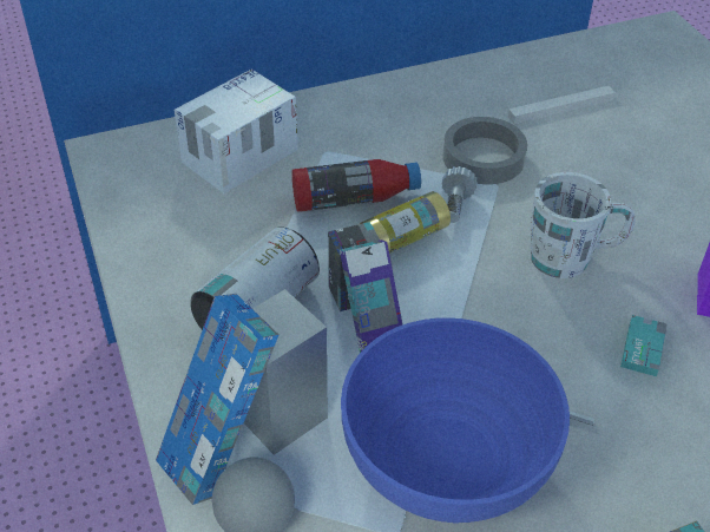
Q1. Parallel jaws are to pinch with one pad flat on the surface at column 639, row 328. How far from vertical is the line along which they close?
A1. 0 degrees

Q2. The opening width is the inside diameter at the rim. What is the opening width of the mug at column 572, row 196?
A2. 7 centimetres

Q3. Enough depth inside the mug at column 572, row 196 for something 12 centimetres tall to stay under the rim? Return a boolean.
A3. False

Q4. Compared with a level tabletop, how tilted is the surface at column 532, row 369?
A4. 83 degrees

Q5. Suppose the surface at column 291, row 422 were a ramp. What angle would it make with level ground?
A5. 90 degrees

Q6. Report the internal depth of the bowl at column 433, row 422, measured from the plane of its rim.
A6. 8 centimetres

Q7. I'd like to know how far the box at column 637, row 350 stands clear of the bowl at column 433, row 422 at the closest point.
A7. 12 centimetres

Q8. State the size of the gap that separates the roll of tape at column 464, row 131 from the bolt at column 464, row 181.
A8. 2 centimetres

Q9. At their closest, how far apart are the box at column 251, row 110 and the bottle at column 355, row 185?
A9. 5 centimetres

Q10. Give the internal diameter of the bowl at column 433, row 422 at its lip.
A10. 18 centimetres

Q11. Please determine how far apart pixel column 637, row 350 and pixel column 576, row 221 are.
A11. 14 centimetres

